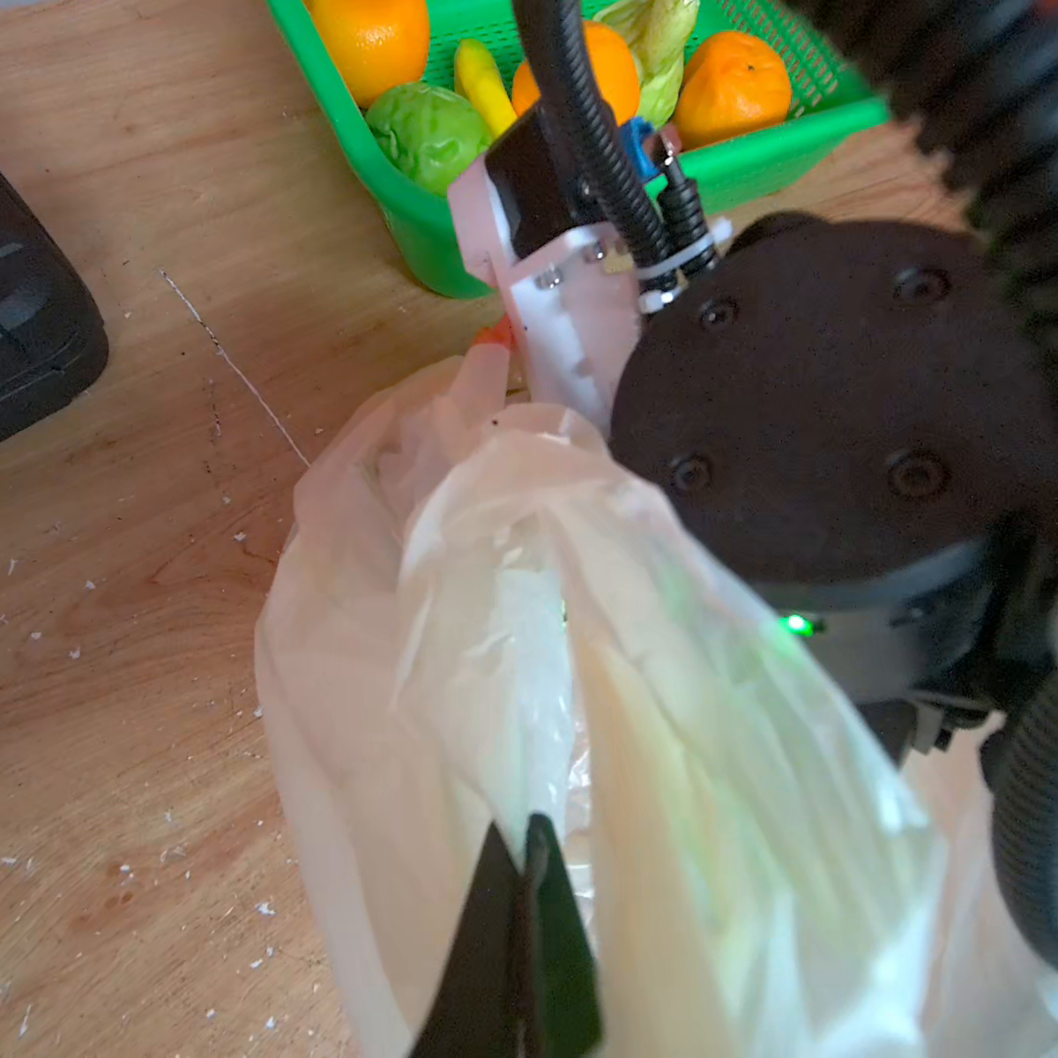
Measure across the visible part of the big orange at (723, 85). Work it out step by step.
Real size ~ 7.0 cm
Endpoints: (679, 98), (786, 67)
Apparent size = sqrt((786 - 679)**2 + (98 - 67)**2) = 111 px
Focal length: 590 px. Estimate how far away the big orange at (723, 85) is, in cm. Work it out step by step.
Depth = focal length * real size / apparent size = 590 * 7.0 / 111 = 37.2 cm
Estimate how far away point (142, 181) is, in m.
0.328
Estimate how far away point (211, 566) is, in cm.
27.8
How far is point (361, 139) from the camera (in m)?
0.248
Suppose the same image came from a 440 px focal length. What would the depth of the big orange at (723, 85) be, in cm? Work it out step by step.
Depth = focal length * real size / apparent size = 440 * 7.0 / 111 = 27.7 cm
